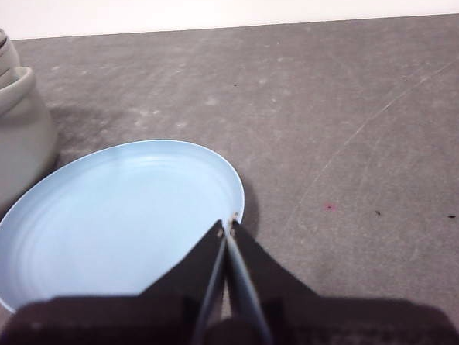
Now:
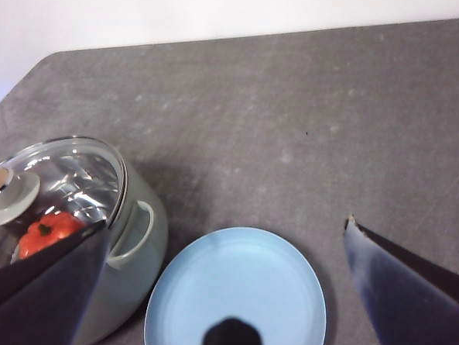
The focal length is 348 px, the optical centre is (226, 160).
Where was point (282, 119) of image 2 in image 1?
[211, 76]
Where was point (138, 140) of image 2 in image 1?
[45, 95]
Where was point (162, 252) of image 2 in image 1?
[41, 162]
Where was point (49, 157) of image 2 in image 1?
out of view
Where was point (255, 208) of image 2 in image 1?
[172, 138]
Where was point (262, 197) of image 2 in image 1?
[181, 130]
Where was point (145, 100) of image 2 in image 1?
[62, 69]
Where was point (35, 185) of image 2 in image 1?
out of view
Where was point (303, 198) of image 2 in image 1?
[227, 128]
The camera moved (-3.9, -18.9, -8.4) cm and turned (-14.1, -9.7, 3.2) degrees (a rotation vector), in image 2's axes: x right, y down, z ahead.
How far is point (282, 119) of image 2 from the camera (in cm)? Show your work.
In image 1: (211, 76)
Lens distortion: small
With the camera's turn undone = (211, 76) rotated by (14.1, 9.7, -3.2) degrees = (264, -24)
Shift in y = -24 - 119 = -143 px
Pixels from centre = -24 - 160 = -184 px
Depth = (focal length * move down - pixels from centre * move ahead) / shift = (348 * (-18.9) - (-184) * (-8.4)) / (-143) = (-6577.2 - 1545.6) / (-143) = -8122.8 / (-143) = 56.8 cm
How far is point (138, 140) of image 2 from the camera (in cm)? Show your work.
In image 1: (45, 95)
Lens distortion: small
With the camera's turn undone = (45, 95) rotated by (14.1, 9.7, -3.2) degrees = (99, 18)
Shift in y = 18 - 140 = -122 px
Pixels from centre = 18 - 160 = -142 px
Depth = (focal length * move down - pixels from centre * move ahead) / shift = (348 * (-18.9) - (-142) * (-8.4)) / (-122) = (-6577.2 - 1192.8) / (-122) = -7770 / (-122) = 63.7 cm
